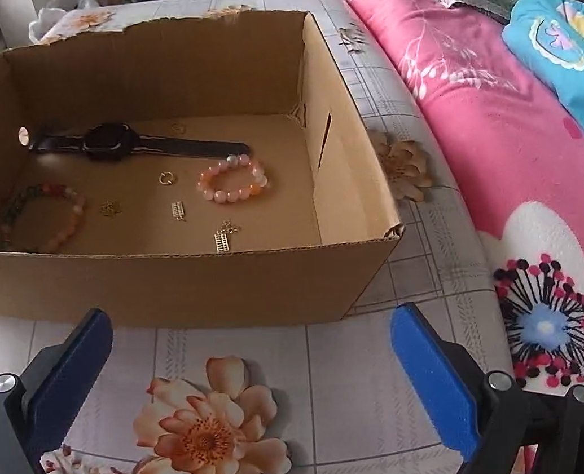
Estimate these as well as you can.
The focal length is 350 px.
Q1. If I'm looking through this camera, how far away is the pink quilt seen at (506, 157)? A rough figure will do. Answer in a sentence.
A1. Seen from the camera, the pink quilt seen at (506, 157) lies at a depth of 289 mm.

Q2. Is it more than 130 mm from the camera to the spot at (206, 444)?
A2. Yep

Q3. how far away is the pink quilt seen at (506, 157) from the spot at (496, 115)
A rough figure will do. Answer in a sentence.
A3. The spot at (496, 115) and the pink quilt seen at (506, 157) sit about 72 mm from each other.

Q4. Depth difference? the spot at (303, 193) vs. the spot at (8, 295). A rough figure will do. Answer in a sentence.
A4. Behind the spot at (8, 295), at a greater camera distance, sits the spot at (303, 193), by 128 mm.

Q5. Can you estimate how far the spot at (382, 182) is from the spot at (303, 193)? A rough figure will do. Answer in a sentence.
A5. The distance of the spot at (303, 193) from the spot at (382, 182) is about 140 mm.

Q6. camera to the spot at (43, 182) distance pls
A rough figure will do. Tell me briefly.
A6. The scene depth at the spot at (43, 182) is 263 mm.

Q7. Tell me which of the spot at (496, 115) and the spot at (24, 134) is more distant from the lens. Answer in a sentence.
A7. When the spot at (496, 115) and the spot at (24, 134) are compared by camera distance, the farther is the spot at (496, 115).

